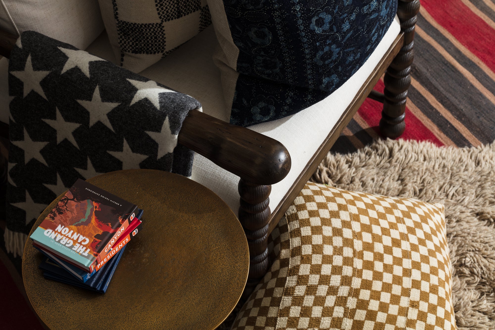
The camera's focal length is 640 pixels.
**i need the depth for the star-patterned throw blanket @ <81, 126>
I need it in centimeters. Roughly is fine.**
Approx. 157 centimeters

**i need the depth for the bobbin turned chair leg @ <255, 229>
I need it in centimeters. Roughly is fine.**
Approx. 157 centimeters

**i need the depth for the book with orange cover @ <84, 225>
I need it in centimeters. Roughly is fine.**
Approx. 134 centimeters

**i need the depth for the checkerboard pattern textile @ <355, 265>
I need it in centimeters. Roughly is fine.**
Approx. 166 centimeters

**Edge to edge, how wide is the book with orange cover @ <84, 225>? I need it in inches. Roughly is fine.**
Approx. 6 inches

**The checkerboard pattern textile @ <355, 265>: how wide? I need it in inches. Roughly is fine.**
Approx. 20 inches

